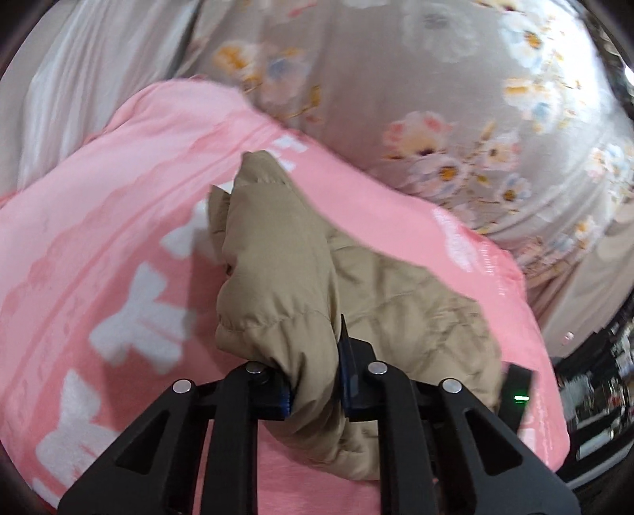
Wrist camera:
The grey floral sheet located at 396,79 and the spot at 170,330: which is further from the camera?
The grey floral sheet located at 396,79 is more distant.
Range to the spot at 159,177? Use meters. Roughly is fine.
Close to 0.34 m.
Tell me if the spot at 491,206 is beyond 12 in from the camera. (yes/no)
Yes.
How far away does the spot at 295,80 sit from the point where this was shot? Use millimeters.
It's 554 mm away.
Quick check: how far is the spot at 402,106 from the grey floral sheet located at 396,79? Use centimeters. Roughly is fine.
About 8 cm apart.
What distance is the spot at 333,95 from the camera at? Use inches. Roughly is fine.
Somewhere near 22 in.
